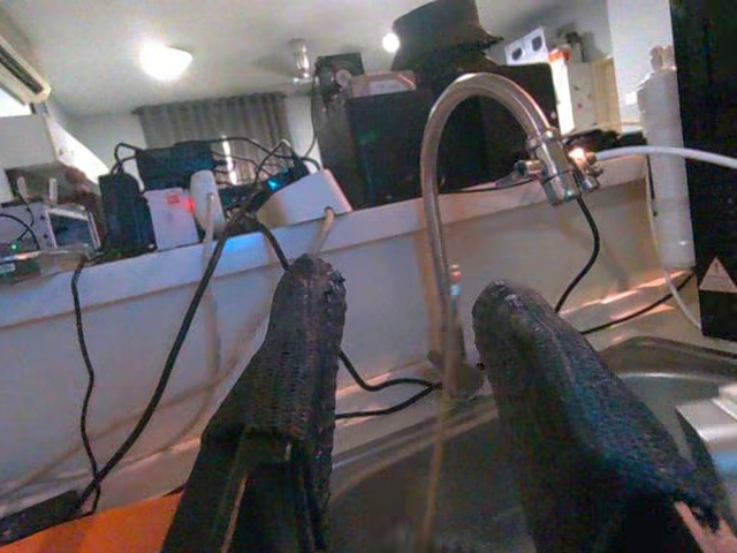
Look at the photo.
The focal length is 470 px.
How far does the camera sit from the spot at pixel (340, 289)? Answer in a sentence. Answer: The camera sees the spot at pixel (340, 289) at a depth of 0.10 meters.
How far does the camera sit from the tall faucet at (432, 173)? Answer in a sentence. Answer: The camera sees the tall faucet at (432, 173) at a depth of 0.47 meters.
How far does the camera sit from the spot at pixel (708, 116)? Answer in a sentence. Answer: The camera sees the spot at pixel (708, 116) at a depth of 0.49 meters.
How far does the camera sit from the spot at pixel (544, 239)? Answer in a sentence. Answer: The camera sees the spot at pixel (544, 239) at a depth of 0.61 meters.
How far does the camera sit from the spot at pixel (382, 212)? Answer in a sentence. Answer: The camera sees the spot at pixel (382, 212) at a depth of 0.51 meters.
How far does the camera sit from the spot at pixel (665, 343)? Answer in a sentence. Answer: The camera sees the spot at pixel (665, 343) at a depth of 0.56 meters.
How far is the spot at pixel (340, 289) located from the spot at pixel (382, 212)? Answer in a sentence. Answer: The segment joining the spot at pixel (340, 289) and the spot at pixel (382, 212) has a length of 0.41 meters.
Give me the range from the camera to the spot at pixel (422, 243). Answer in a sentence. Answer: Relative to the camera, the spot at pixel (422, 243) sits at a depth of 0.54 meters.
